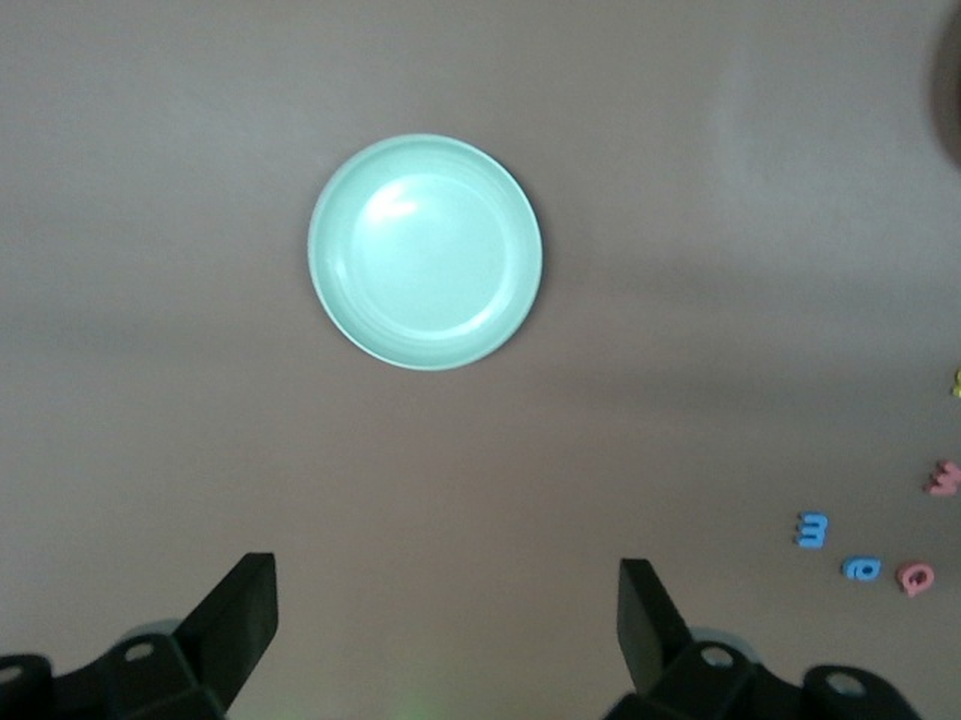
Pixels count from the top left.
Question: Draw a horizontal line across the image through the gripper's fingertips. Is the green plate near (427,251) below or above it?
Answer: Above

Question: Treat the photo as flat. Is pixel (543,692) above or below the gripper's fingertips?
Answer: Below

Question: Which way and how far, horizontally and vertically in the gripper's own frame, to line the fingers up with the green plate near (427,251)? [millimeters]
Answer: Left 42mm and up 133mm

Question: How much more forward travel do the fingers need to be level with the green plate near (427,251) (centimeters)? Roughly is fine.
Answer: About 37cm

